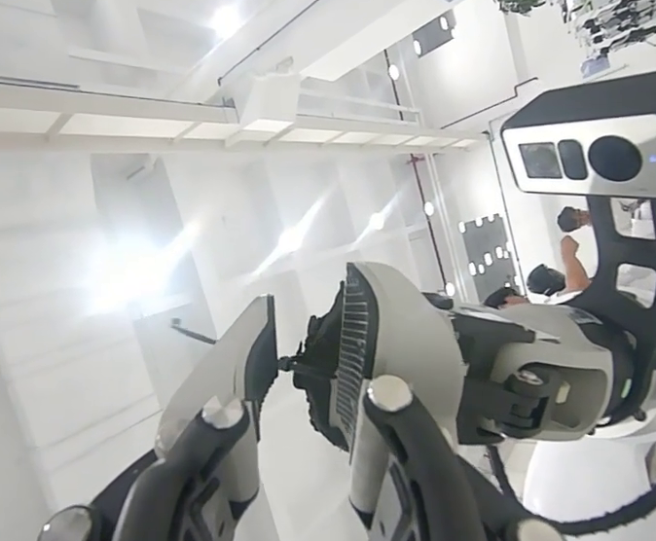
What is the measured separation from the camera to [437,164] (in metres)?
7.973

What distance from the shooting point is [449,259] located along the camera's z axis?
773.6 centimetres

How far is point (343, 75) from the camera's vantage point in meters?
6.199

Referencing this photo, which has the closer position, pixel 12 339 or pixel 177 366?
pixel 12 339

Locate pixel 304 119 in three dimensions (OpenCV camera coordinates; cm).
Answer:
(-34.8, -201.0, 595.1)

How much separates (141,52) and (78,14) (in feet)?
2.078

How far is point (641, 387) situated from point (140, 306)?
5.103m

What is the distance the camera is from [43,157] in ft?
13.894

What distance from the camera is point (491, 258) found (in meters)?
7.506

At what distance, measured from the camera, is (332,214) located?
21.309 feet

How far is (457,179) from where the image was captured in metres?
7.771

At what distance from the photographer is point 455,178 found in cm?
778.5

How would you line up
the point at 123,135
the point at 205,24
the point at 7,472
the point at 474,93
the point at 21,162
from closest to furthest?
the point at 7,472, the point at 21,162, the point at 123,135, the point at 205,24, the point at 474,93

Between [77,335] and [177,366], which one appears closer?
[77,335]

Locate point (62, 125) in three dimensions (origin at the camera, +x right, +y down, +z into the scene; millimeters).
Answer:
(-2579, -1391, 4109)

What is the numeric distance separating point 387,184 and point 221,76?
120.40 inches

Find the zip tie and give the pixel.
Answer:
(189,330)

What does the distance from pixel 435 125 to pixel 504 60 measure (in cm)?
143.7
